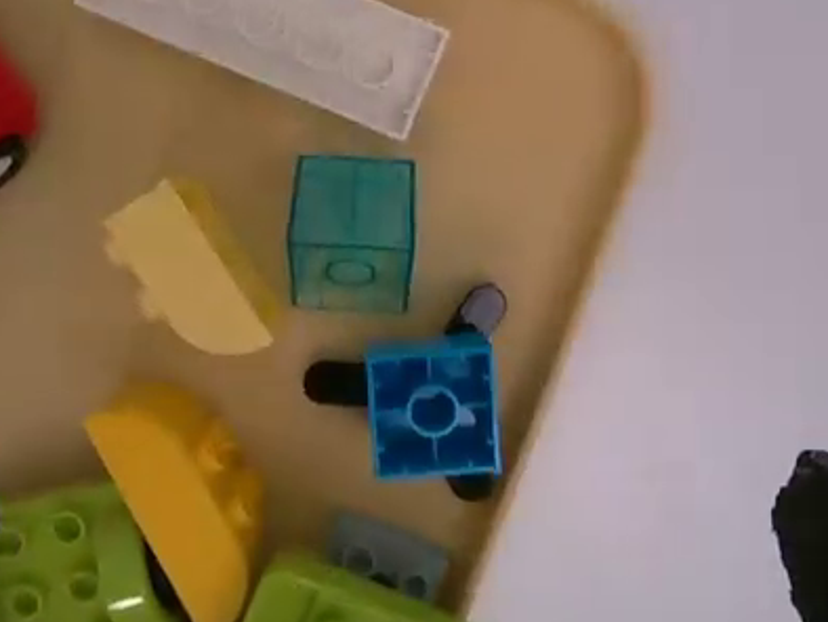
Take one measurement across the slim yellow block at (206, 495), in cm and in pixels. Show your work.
True size ≈ 3.3 cm
Opposite edges: (143, 531), (253, 469)
Size in the image = √((253 − 143)² + (531 − 469)²) = 126 px
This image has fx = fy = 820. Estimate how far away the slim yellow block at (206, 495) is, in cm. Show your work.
Distance = focal length × true size / size in the image = 820 × 3.3 / 126 = 21.5 cm
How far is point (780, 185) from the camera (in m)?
0.229
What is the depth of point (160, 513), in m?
0.205
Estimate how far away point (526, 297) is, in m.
0.232
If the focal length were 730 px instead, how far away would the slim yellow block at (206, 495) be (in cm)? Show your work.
Distance = focal length × true size / size in the image = 730 × 3.3 / 126 = 19.1 cm
